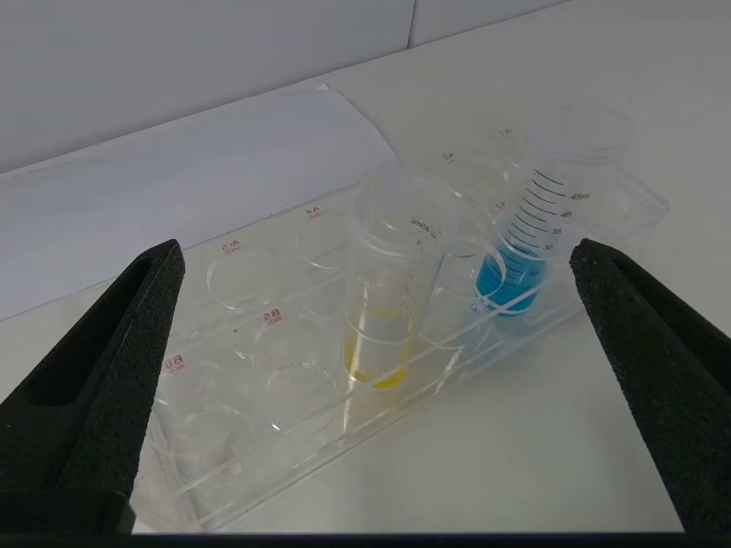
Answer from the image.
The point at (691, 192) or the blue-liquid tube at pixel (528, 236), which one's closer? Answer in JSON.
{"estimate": "blue-liquid tube at pixel (528, 236)"}
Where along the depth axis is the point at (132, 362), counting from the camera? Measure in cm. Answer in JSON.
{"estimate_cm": 8.5}
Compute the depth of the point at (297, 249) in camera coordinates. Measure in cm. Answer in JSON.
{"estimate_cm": 28.2}
